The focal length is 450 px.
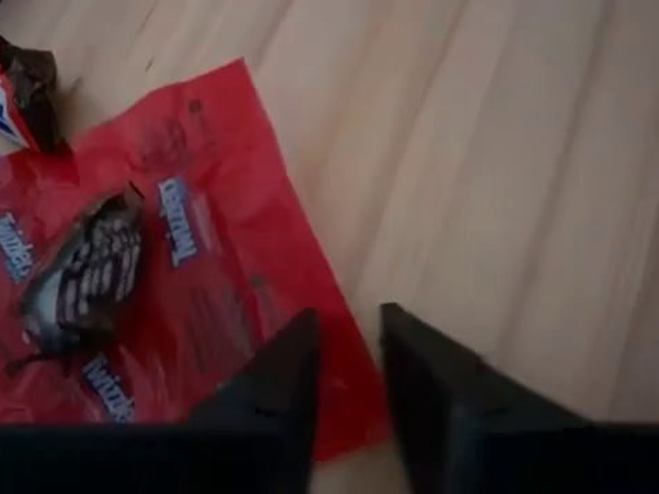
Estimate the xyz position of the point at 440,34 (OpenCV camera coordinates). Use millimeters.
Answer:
(29, -55, 117)

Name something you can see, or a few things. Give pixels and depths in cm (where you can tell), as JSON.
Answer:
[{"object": "wooden table", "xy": [547, 163], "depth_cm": 9.7}, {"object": "flat shiny red candy packet", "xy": [203, 235]}, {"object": "small dark brown wrapped sweet", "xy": [84, 269], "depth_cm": 9.3}]

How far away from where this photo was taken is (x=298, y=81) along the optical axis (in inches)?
4.80

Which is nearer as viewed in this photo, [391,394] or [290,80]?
[391,394]

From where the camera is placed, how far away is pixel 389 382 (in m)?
0.096

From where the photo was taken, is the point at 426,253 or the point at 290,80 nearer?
the point at 426,253

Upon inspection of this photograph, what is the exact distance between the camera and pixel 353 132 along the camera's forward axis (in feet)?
0.364

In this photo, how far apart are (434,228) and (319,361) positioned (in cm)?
3.8

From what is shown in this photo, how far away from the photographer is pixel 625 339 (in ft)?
0.278

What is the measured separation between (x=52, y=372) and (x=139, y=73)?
9.1 cm

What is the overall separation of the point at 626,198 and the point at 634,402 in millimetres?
39

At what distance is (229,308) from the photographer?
96 mm

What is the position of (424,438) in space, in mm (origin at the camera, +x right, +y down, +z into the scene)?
(16, 32, 76)

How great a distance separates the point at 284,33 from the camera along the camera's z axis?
0.128m

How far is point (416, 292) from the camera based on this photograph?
0.095 m

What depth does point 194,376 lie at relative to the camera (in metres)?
0.095

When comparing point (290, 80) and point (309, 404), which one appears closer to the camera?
point (309, 404)

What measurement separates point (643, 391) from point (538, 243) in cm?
3.2
